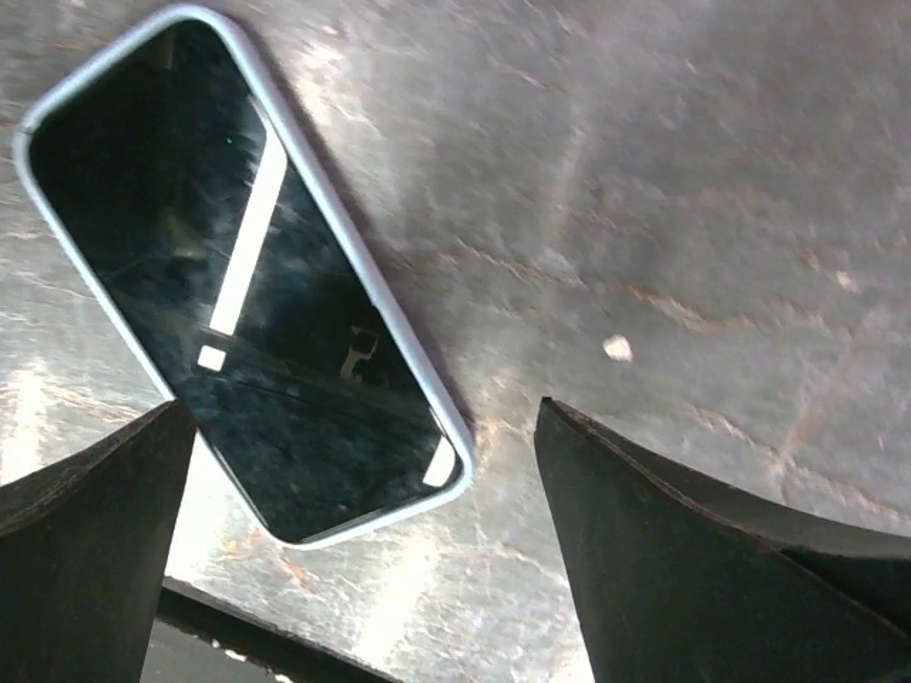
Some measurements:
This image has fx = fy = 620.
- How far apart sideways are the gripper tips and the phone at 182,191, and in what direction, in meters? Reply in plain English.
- The left/right displacement of the phone at 182,191 relative to the tool tip is 0.048 m to the left.
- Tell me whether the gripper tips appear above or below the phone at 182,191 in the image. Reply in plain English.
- In the image, the gripper tips are below the phone at 182,191.
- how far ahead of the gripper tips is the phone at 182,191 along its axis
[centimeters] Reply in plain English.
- Along the gripper's pointing direction, the phone at 182,191 lies ahead of the fingertips by 5.6 cm.
